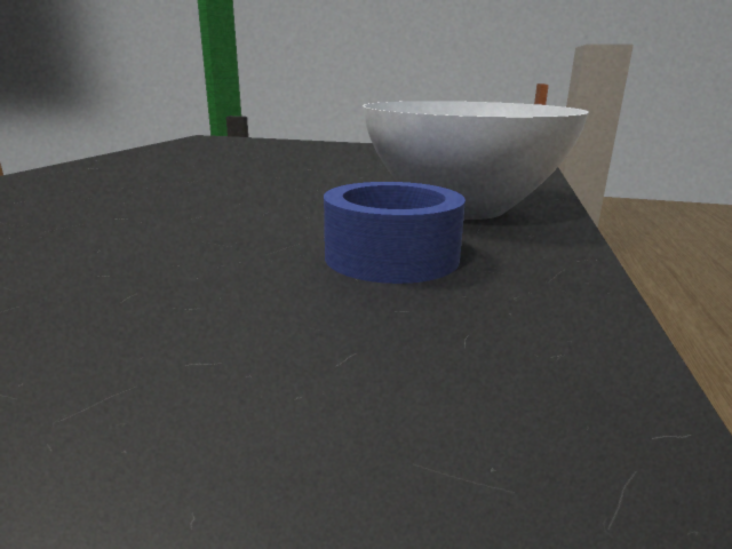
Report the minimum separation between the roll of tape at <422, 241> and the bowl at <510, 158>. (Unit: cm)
3.0
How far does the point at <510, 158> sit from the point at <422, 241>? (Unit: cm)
13.9
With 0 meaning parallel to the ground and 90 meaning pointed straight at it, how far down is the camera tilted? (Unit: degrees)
22
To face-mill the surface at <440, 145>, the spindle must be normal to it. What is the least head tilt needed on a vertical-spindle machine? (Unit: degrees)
71
